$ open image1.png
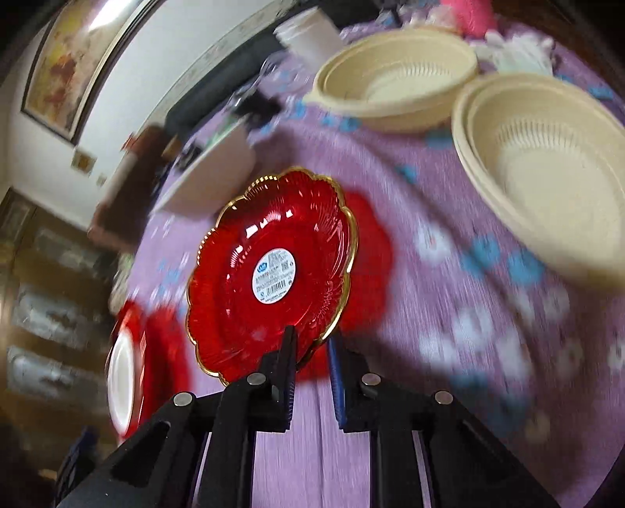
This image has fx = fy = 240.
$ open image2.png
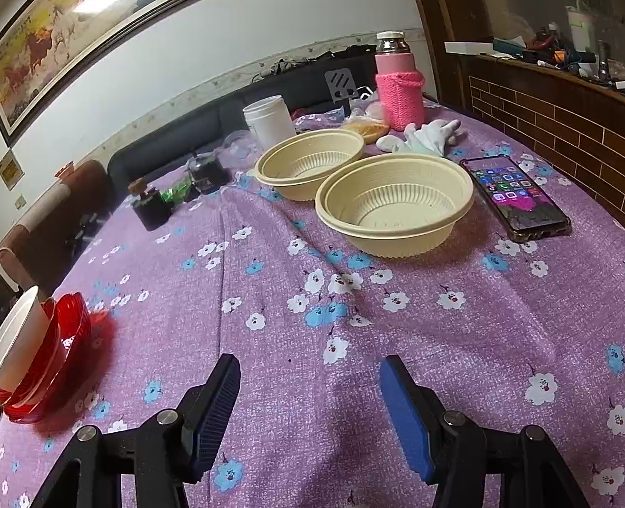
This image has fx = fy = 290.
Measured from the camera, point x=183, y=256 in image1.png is 29.4 centimetres away.
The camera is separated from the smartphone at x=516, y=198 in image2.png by 25.2 centimetres.
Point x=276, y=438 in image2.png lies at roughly 15.4 centimetres from the camera.
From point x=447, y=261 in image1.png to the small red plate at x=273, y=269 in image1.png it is 12.3 centimetres.
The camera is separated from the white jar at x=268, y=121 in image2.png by 50.7 centimetres.
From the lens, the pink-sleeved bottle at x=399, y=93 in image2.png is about 42.7 centimetres away.
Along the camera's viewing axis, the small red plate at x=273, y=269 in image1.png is 18.2 centimetres out.
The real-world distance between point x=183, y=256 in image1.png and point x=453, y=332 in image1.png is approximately 31.2 centimetres.
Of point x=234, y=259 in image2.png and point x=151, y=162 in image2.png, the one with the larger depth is point x=151, y=162 in image2.png.
